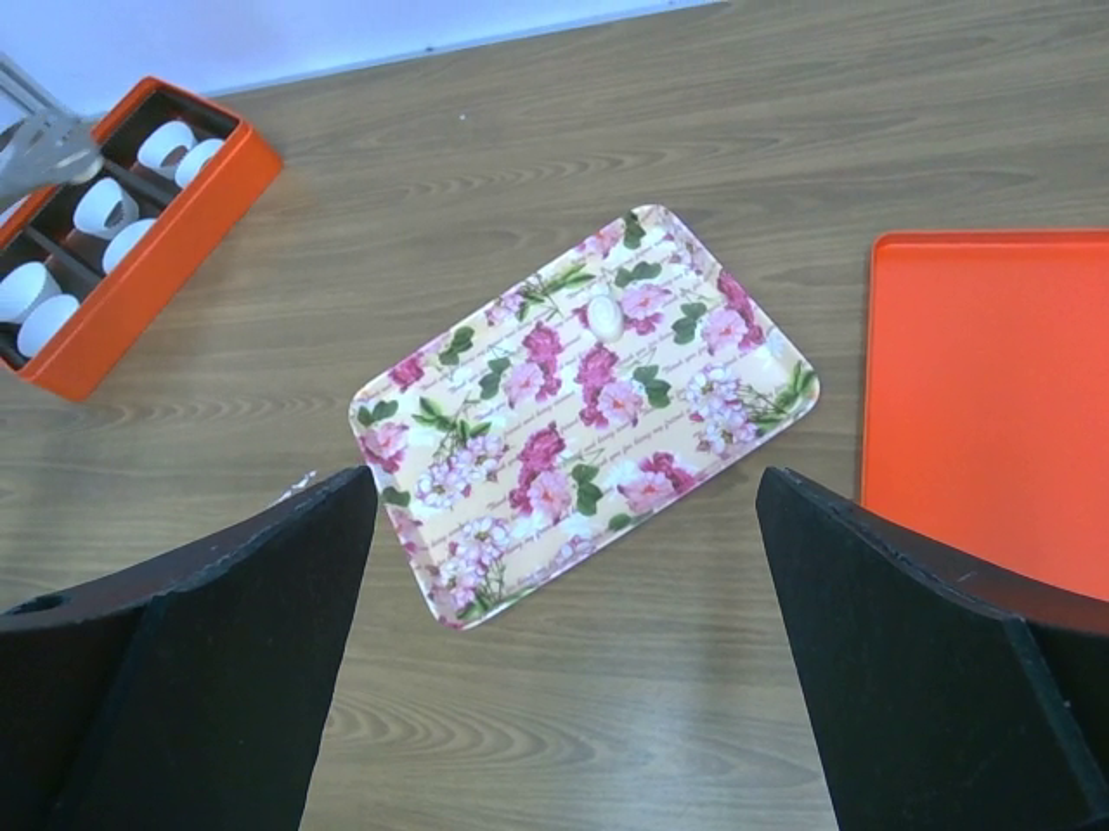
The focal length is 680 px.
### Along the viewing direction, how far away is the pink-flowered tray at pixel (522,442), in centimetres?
~48.8 centimetres.

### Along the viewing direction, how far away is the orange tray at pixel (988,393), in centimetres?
~41.3 centimetres.

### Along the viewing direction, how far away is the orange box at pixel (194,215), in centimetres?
~64.5 centimetres.

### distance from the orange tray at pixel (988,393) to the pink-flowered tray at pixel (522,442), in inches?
~11.9 inches.

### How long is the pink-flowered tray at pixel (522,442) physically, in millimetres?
~297 millimetres.

